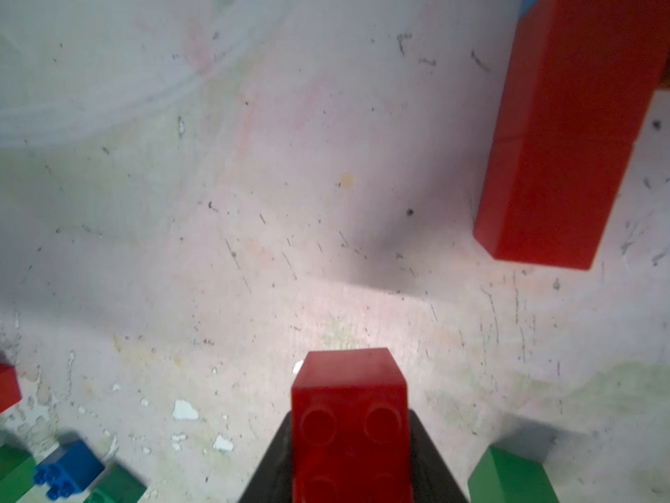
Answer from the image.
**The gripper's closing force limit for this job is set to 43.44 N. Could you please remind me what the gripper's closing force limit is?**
It is 43.44 N.

**Please report the distance between the lens and the surface at (358, 198). A rough figure will do.**
around 14 cm

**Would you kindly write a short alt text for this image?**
Colourful toy bricks lie on a worn, pale surface, seen from above by a gripper's camera.

**Range to the surface at (369, 175)? A rough figure will do.**
around 13 cm

**Looking at this photo, is the surface at (382, 444) or the surface at (214, 322) farther from where the picture was taken?**
the surface at (214, 322)

**What's the distance from my viewpoint to the red brick seen at (350, 392)? A rough figure will do.**
around 8 cm

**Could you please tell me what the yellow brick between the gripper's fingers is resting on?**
That brick is actually red, not yellow.

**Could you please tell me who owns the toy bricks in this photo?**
I'm sorry, but the photo can't show who owns the toy bricks.

